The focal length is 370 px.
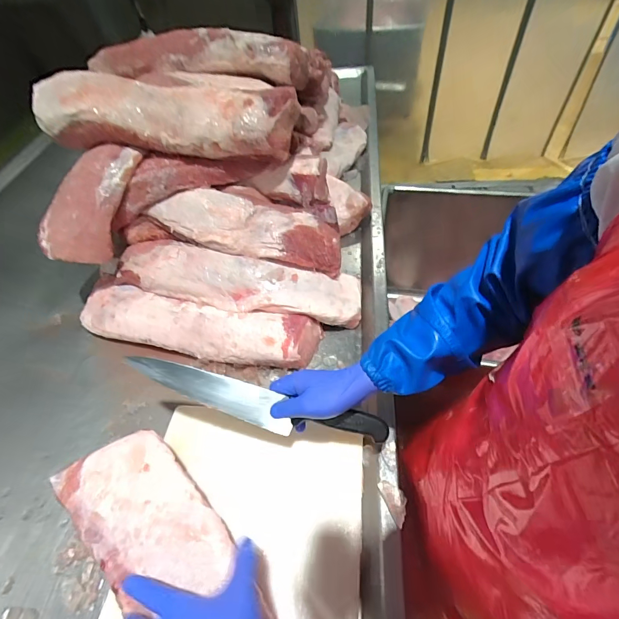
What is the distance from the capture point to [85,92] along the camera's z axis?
658 mm

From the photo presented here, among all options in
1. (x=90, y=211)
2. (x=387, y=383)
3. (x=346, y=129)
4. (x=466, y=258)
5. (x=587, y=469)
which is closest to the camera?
(x=587, y=469)

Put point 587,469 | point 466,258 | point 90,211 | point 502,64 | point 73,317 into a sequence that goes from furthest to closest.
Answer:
point 502,64 → point 466,258 → point 73,317 → point 90,211 → point 587,469

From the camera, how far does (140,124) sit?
2.150ft

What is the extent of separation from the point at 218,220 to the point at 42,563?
0.57 metres

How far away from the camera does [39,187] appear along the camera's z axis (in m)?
1.08

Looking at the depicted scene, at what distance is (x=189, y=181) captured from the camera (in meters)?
0.70

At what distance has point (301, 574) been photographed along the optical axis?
0.45 metres

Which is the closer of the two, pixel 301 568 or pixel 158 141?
pixel 301 568

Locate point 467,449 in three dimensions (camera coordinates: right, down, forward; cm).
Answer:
(15.3, 13.5, 35.9)

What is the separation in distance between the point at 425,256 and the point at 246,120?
3.106ft

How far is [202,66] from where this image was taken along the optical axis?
780 mm

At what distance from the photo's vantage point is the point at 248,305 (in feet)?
2.15

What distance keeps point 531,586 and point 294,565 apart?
12.40 inches

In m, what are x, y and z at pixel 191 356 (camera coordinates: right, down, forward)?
(-0.217, 0.086, 0.683)

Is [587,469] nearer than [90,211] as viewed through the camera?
Yes

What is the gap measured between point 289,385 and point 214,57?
2.287ft

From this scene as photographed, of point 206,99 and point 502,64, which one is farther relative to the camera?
point 502,64

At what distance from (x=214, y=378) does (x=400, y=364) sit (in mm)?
249

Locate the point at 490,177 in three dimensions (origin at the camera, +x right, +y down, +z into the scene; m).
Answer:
(1.135, -0.828, 2.330)

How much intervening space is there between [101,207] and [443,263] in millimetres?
1166

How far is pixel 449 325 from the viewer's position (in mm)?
421

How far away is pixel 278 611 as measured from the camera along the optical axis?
0.43 metres
